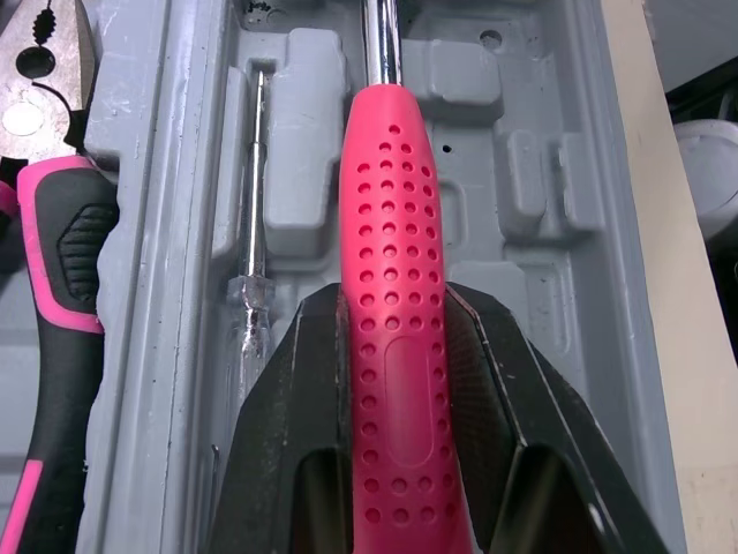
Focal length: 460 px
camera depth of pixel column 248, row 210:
0.12 meters
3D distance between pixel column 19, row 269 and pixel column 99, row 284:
0.03 meters
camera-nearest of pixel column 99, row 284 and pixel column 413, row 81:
pixel column 99, row 284
